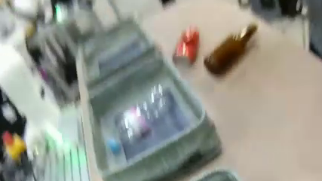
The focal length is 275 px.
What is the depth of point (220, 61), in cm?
59.5
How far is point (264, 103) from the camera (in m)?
0.502
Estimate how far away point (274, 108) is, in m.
0.482
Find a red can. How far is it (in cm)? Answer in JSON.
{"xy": [188, 44], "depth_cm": 68.8}
